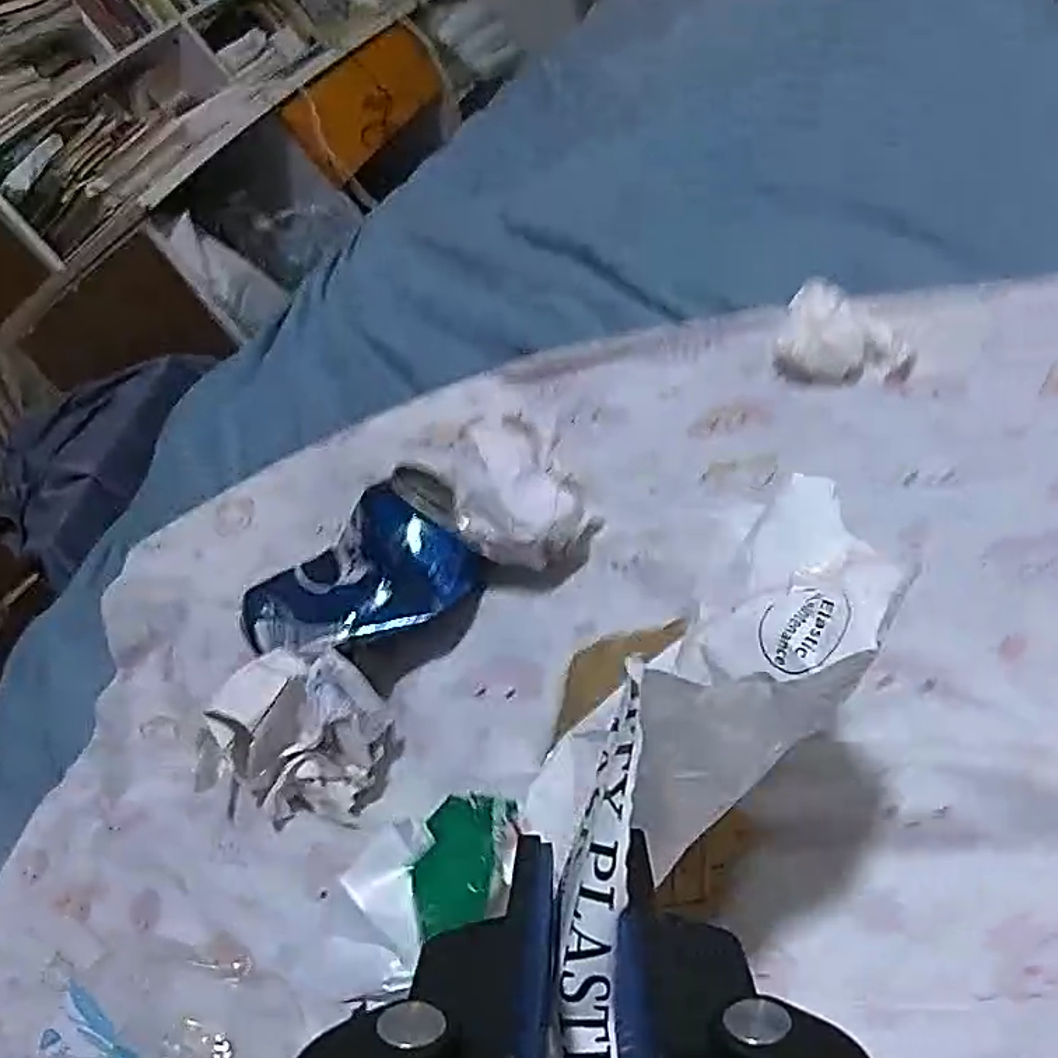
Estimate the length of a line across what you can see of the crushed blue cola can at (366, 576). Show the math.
Real size ≈ 8.7 cm
Edges: (256, 650), (450, 521)
Apparent size = √((450 − 256)² + (650 − 521)²) = 233 px
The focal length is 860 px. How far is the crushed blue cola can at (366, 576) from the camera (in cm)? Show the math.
Distance = focal length × real size ÷ apparent size = 860 × 8.7 ÷ 233 = 32.1 cm
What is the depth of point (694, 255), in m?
0.437
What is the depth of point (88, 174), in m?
0.935
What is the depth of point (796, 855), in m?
0.204
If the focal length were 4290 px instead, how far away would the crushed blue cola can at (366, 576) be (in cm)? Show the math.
Distance = focal length × real size ÷ apparent size = 4290 × 8.7 ÷ 233 = 160.2 cm
